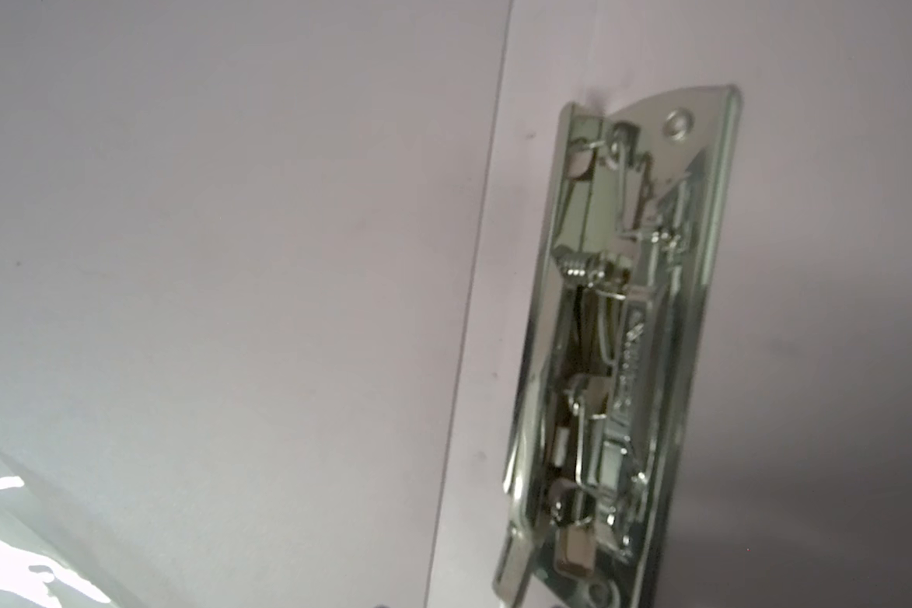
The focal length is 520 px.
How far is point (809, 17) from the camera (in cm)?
9.0
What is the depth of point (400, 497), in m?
0.15
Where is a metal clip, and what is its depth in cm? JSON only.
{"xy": [638, 162], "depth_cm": 11.0}
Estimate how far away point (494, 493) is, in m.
0.13
